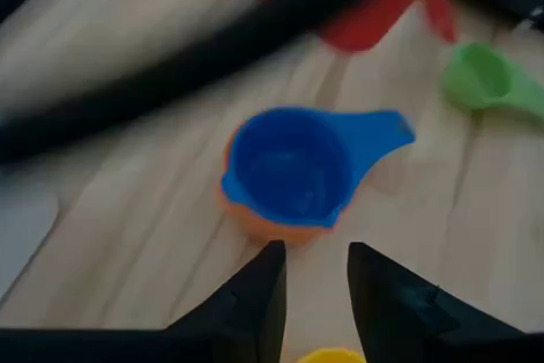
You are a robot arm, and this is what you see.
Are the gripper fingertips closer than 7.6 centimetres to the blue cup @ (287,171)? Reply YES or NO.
NO

